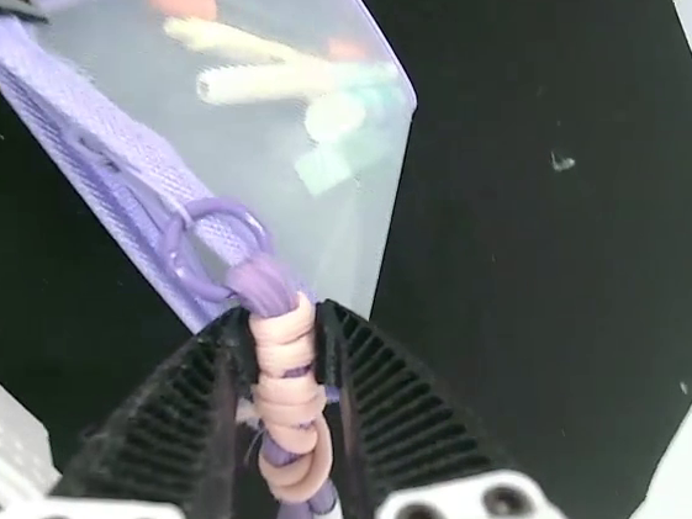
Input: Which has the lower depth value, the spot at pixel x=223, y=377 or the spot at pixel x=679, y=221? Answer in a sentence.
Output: The closer one is the spot at pixel x=223, y=377.
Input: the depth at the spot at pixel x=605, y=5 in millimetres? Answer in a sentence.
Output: The depth is 393 mm.
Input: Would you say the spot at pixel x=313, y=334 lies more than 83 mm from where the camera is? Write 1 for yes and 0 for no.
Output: 1
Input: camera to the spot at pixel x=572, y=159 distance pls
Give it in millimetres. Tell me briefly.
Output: 393 mm, roughly.
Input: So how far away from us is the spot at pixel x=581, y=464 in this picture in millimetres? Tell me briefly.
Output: About 436 mm.
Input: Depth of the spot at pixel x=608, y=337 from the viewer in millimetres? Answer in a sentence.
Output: That's 435 mm.
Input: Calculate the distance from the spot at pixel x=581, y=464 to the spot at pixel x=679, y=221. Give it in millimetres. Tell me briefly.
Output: Looks like 214 mm.
